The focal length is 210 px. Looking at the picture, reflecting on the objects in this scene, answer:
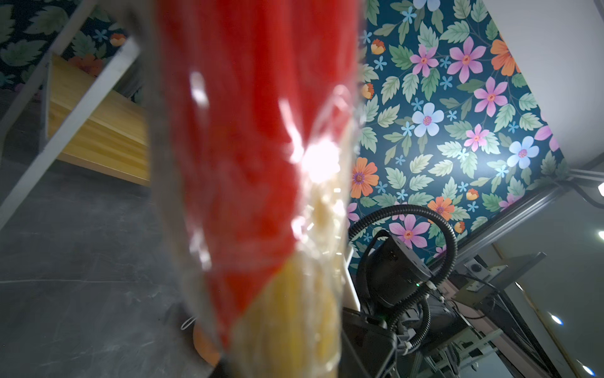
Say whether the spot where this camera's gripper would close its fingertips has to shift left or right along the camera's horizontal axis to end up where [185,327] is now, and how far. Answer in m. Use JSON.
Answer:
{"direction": "left", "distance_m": 0.043}

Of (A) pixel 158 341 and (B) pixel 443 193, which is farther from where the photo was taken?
(B) pixel 443 193

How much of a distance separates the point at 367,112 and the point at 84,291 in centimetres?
69.8

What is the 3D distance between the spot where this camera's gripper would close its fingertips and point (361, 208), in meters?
0.628

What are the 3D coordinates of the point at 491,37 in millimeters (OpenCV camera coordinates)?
(533, -381, 556)

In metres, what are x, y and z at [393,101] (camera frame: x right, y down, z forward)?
(0.294, -0.239, 0.600)

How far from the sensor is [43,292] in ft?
0.874

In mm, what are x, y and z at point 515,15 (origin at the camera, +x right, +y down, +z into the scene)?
(584, -424, 545)

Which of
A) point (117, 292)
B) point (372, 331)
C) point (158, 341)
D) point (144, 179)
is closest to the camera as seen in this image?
point (158, 341)

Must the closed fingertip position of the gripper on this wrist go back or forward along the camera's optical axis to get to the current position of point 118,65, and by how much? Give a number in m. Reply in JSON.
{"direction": "forward", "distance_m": 0.098}

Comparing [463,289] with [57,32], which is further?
[463,289]

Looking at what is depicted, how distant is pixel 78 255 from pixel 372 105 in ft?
2.316

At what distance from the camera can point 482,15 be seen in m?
0.546

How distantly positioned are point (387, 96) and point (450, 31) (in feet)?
0.691

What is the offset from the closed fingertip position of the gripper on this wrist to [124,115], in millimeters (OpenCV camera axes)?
(-275, -168, 256)

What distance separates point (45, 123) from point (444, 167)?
2.756 feet

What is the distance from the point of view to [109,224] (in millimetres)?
392

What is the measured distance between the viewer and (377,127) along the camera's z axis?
618 mm

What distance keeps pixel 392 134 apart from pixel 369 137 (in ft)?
0.223

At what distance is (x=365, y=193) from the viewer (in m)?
0.667

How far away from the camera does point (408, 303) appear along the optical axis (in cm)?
21.4

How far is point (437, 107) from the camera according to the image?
1.966 ft

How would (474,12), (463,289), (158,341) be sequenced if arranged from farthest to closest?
(463,289)
(474,12)
(158,341)

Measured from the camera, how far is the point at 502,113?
1.959 feet

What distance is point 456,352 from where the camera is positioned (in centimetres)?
6.5

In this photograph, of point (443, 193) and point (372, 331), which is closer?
point (372, 331)

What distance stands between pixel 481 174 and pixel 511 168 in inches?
3.36
